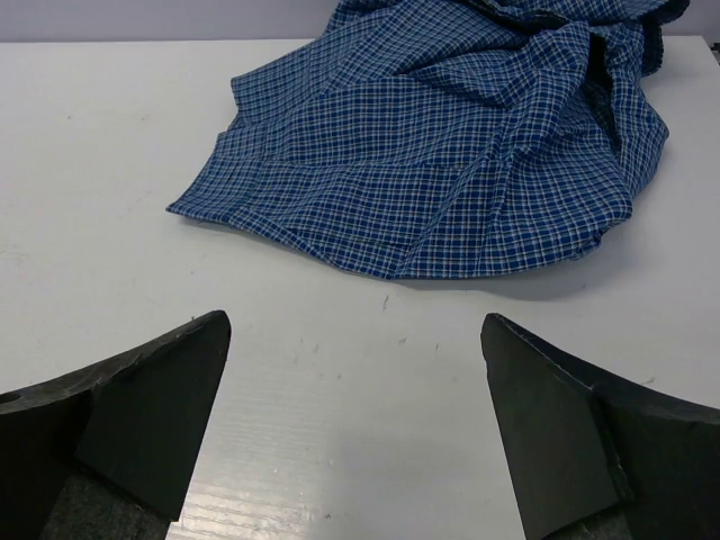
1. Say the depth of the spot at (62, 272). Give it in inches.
The spot at (62, 272) lies at roughly 12.4 inches from the camera.
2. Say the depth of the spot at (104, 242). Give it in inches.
The spot at (104, 242) lies at roughly 12.9 inches from the camera.
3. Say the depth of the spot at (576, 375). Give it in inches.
The spot at (576, 375) lies at roughly 3.6 inches from the camera.
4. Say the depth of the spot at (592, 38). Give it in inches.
The spot at (592, 38) lies at roughly 12.8 inches from the camera.
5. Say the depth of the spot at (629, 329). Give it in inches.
The spot at (629, 329) lies at roughly 10.0 inches from the camera.
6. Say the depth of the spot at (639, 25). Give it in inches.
The spot at (639, 25) lies at roughly 12.9 inches from the camera.
